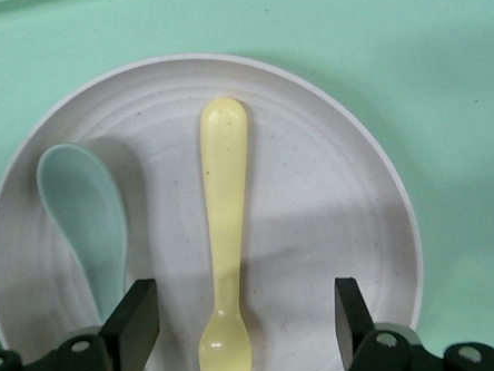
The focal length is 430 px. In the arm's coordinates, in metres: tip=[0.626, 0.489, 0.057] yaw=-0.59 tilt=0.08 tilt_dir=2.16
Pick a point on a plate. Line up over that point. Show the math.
Plate: at (305, 204)
Going straight down, the gripper lands at: (259, 250)
Offset right in the picture ≈ 0.023 m
Offset up in the picture ≈ 0.024 m
Picture right, in the arm's axes = (cos(yaw), sin(yaw)) = (cos(-0.59), sin(-0.59)) = (0.831, -0.556)
Picture up, in the arm's axes = (-sin(yaw), cos(yaw)) = (0.556, 0.831)
Move = offset right × picture right + offset up × picture up = 0.023 × (0.831, -0.556) + 0.024 × (0.556, 0.831) = (0.032, 0.007) m
New position = tip + move = (0.626, 0.489) + (0.032, 0.007) = (0.658, 0.496) m
Length of the move = √(0.032² + 0.007²) = 0.033 m
Lined up to begin with (within 0.02 m)? 0.033 ≥ 0.02, so no
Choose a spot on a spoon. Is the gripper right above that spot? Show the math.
Spoon: at (84, 204)
Going straight down, the gripper lands at: (259, 250)
Offset right in the picture ≈ -0.080 m
Offset up in the picture ≈ 0.027 m
Picture right, in the arm's axes = (cos(yaw), sin(yaw)) = (cos(-0.59), sin(-0.59)) = (0.831, -0.556)
Picture up, in the arm's axes = (-sin(yaw), cos(yaw)) = (0.556, 0.831)
Move = offset right × picture right + offset up × picture up = -0.080 × (0.831, -0.556) + 0.027 × (0.556, 0.831) = (-0.051, 0.067) m
New position = tip + move = (0.626, 0.489) + (-0.051, 0.067) = (0.575, 0.556) m
Length of the move = √((-0.051)² + 0.067²) = 0.084 m
Lined up (within 0.02 m)? 0.084 ≥ 0.02, so no
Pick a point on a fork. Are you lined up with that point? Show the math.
Fork: at (224, 204)
Going straight down, the gripper lands at: (259, 250)
Offset right in the picture ≈ -0.016 m
Offset up in the picture ≈ 0.025 m
Picture right, in the arm's axes = (cos(yaw), sin(yaw)) = (cos(-0.59), sin(-0.59)) = (0.831, -0.556)
Picture up, in the arm's axes = (-sin(yaw), cos(yaw)) = (0.556, 0.831)
Move = offset right × picture right + offset up × picture up = -0.016 × (0.831, -0.556) + 0.025 × (0.556, 0.831) = (0.001, 0.030) m
New position = tip + move = (0.626, 0.489) + (0.001, 0.030) = (0.627, 0.519) m
Length of the move = √(0.001² + 0.030²) = 0.030 m
Lined up (within 0.02 m)? 0.030 ≥ 0.02, so no
